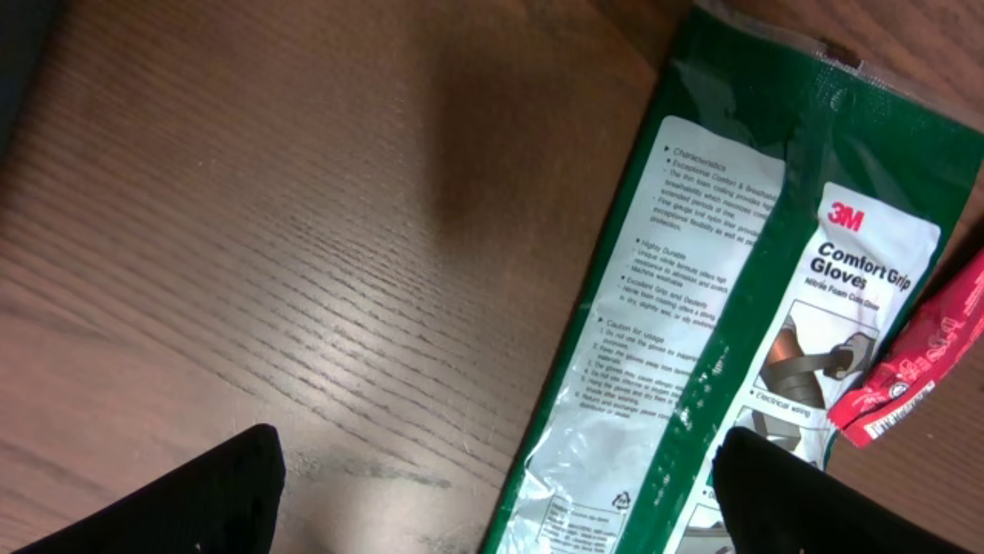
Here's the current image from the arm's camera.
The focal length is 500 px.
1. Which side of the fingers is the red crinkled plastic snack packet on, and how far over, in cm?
18.1 cm right or so.
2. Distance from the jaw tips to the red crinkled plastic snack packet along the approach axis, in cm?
Looks like 10.0 cm.
